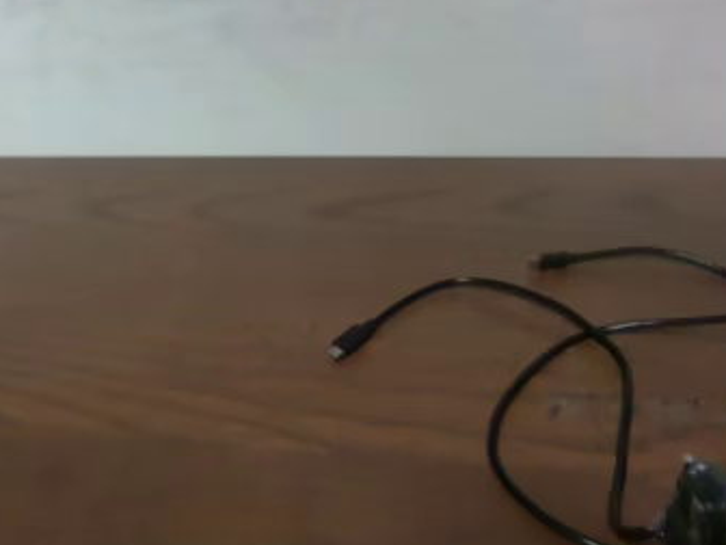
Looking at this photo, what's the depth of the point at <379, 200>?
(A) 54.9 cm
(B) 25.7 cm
A
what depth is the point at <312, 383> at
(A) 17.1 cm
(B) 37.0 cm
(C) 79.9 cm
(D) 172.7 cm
B
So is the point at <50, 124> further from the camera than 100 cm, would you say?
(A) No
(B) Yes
A
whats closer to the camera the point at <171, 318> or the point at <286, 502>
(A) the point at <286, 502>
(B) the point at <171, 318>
A
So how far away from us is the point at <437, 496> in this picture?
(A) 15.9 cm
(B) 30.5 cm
B
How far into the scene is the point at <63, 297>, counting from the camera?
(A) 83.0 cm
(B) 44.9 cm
B
